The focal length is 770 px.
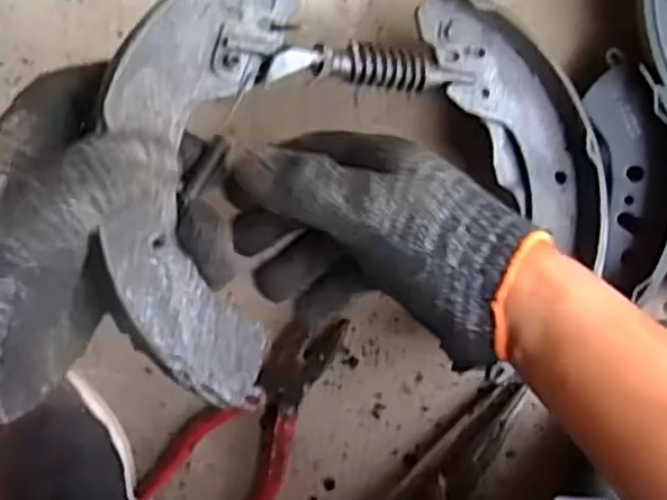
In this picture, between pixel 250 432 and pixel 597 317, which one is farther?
pixel 250 432

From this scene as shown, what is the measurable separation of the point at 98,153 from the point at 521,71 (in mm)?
242

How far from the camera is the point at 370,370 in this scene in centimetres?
52.0

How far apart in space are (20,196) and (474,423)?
0.32m

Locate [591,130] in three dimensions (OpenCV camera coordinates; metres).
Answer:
(0.147, -0.068, 0.418)

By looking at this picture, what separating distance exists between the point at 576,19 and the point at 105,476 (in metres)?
0.42

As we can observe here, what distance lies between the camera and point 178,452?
556 mm

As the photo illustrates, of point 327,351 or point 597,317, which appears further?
point 327,351

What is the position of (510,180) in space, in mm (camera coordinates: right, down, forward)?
(102, -40, 429)

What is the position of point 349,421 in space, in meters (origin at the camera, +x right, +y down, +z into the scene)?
(0.014, 0.115, 0.531)

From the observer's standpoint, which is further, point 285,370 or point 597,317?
point 285,370

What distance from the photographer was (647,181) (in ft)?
1.39

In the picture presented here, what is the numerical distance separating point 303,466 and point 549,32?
1.092 ft

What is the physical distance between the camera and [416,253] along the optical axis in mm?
313

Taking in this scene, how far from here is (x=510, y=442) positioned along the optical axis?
1.640 feet

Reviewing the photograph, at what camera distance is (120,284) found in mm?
343

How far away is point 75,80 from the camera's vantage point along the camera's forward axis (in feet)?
1.15

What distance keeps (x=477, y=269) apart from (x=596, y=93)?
0.18 metres

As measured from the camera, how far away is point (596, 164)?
0.42 m

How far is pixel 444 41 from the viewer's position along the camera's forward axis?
411 millimetres

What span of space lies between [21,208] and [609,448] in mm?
238
